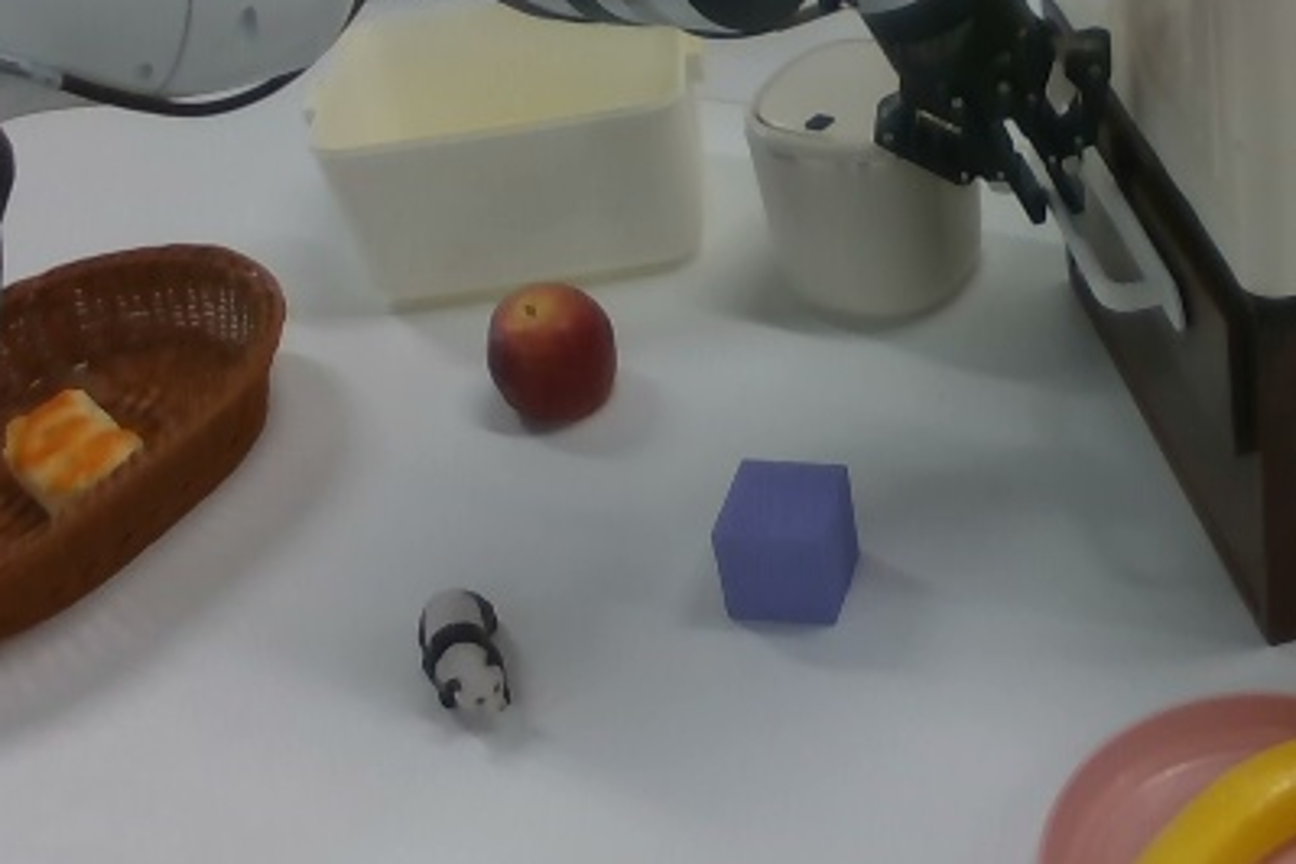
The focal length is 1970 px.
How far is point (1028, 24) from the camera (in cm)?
95.7
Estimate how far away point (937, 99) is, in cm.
99.0
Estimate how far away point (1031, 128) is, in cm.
99.2
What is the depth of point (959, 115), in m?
0.986
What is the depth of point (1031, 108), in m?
0.983
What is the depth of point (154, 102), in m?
0.654
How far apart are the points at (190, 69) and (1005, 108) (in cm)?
44.7
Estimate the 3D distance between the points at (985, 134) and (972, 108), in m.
0.018
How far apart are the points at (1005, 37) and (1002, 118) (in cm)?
6.5
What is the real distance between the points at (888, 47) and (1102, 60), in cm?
10.7
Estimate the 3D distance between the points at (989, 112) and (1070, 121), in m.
0.045
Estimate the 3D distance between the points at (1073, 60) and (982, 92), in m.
0.048
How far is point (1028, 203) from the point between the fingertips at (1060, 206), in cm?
2.4
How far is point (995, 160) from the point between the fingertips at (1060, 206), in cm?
5.7
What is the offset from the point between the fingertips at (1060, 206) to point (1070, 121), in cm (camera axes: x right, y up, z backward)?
0.2, 4.2, 4.3
